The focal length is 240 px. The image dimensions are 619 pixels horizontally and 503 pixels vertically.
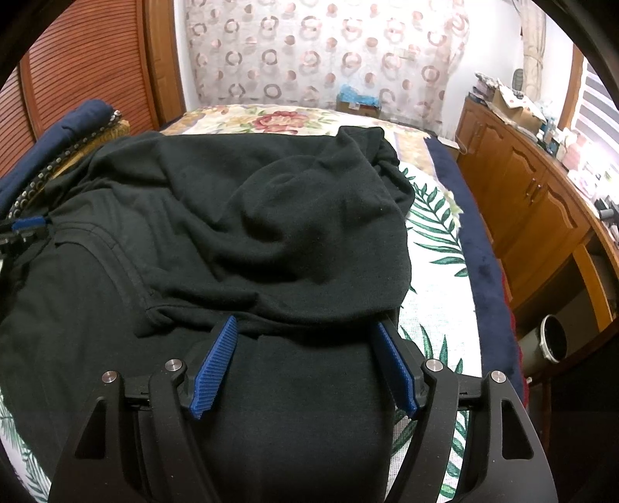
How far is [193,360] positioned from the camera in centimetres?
7.4

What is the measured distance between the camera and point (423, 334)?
0.120 metres

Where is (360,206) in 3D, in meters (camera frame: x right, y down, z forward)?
(0.031, -0.027, 0.124)

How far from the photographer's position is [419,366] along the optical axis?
6.9 centimetres

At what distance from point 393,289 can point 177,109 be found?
2.375m

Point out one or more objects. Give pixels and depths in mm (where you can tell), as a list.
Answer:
- round bin (553, 341)
- bedsheet (437, 271): 147 mm
- louvred wooden door (93, 66)

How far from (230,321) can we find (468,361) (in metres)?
0.134

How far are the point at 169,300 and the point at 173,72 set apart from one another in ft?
7.571

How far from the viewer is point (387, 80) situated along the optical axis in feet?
4.504

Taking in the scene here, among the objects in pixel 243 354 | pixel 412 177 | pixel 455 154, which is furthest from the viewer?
pixel 455 154

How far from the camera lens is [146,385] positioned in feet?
0.198

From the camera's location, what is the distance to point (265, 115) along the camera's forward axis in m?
1.078

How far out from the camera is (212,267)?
0.456 ft

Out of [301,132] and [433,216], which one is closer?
[433,216]

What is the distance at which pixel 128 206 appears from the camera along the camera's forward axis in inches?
7.16

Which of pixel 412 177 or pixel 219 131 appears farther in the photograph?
pixel 219 131

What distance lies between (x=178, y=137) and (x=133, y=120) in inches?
45.63

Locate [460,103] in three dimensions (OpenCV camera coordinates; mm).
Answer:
(1284, -1245, 1322)
